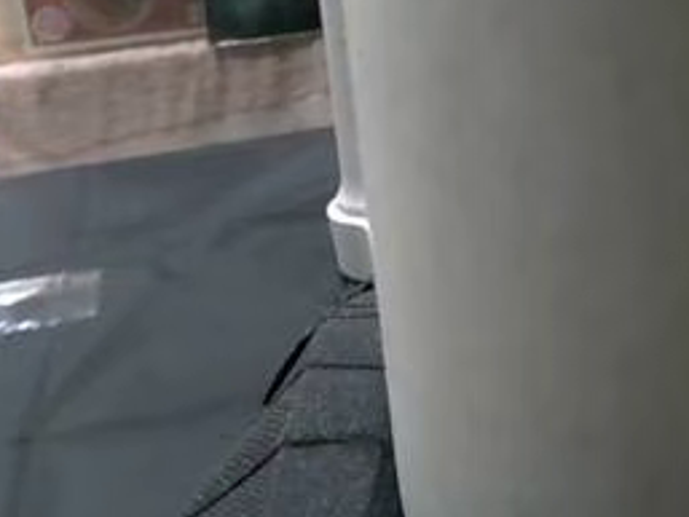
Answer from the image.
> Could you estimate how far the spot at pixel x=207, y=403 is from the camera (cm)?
Depth: 49.1 cm.
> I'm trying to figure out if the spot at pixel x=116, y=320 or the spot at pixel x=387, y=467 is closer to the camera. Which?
Looks like the spot at pixel x=387, y=467.
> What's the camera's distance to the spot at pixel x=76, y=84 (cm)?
That's 110.0 cm.
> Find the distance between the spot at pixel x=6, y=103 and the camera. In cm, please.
109.7 cm, roughly.
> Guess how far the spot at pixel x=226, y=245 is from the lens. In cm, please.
The camera is 63.3 cm from the spot at pixel x=226, y=245.
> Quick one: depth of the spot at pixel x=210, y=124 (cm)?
112.6 cm from the camera.
